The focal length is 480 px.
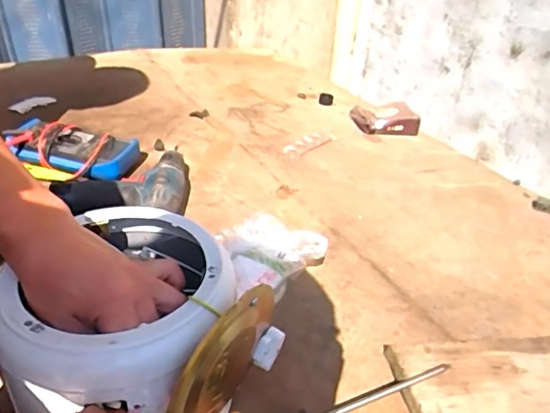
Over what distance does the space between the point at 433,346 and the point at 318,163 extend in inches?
17.76

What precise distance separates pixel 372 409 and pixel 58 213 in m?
0.333

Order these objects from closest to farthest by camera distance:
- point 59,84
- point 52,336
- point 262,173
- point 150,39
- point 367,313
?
point 52,336 → point 367,313 → point 262,173 → point 59,84 → point 150,39

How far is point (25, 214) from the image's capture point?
34.5 cm

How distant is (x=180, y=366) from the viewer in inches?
13.17

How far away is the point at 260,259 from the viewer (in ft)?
1.839

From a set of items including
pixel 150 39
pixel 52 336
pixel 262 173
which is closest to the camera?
pixel 52 336

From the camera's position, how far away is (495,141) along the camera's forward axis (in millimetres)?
1294

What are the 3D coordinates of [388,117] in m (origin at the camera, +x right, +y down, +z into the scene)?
(0.236, -0.186, 1.007)

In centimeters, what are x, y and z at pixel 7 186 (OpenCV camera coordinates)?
(-19.1, -1.4, 34.5)

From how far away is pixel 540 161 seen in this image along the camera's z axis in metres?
1.197

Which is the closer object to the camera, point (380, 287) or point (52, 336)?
point (52, 336)

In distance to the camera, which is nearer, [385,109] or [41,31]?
[385,109]

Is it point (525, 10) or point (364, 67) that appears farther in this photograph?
point (364, 67)

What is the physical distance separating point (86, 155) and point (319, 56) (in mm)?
1003

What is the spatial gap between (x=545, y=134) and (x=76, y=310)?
46.10 inches

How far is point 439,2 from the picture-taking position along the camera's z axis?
1.304 meters

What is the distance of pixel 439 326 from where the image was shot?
0.554m

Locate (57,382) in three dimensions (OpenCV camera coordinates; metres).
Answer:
(-0.142, 0.115, 0.316)

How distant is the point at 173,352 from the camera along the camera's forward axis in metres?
0.331

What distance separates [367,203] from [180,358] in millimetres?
501

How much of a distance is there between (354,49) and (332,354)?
134.7 cm

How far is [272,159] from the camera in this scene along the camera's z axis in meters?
0.879
